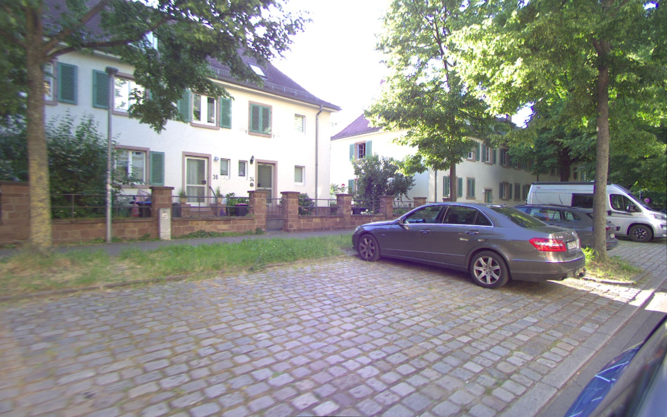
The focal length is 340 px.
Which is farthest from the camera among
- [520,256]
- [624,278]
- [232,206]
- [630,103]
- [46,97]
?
[232,206]

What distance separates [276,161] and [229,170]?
8.49ft

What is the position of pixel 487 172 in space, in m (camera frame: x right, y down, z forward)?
(12.64, -2.48, 27.52)

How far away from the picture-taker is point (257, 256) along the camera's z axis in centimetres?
713

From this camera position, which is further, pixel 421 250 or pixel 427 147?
pixel 427 147

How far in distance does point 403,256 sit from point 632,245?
35.3 ft

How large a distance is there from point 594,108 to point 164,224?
40.1 ft

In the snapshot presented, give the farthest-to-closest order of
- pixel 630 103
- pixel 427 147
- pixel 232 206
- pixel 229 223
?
pixel 232 206 → pixel 427 147 → pixel 229 223 → pixel 630 103

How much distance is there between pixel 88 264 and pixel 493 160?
28.7 metres

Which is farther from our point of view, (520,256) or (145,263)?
(145,263)

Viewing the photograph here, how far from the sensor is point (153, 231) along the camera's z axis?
10.5m

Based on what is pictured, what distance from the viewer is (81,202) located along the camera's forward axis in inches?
403

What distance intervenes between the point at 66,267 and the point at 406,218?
21.0 ft

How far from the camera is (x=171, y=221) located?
10.9 meters

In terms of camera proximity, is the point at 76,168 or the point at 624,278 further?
the point at 76,168

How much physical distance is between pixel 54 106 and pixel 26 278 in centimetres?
950

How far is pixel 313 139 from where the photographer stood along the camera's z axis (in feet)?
63.8

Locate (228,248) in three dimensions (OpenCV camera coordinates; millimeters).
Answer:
(-2459, 1032, 8397)

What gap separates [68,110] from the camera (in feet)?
40.4

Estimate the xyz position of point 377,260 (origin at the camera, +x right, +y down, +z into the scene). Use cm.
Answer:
(114, 126, 813)

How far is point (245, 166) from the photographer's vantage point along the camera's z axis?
16864 mm

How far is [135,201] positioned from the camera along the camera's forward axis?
1193cm

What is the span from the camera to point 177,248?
26.9 ft
